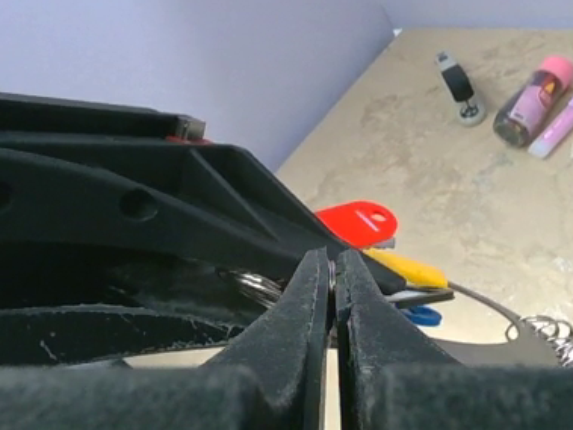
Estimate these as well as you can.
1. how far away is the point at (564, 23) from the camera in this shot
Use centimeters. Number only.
78.9
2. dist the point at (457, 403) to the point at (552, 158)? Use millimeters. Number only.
685
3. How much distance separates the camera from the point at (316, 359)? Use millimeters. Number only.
84
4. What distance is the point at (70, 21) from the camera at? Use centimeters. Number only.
74.6
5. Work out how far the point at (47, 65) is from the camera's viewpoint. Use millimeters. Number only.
742
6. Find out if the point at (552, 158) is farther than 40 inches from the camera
no
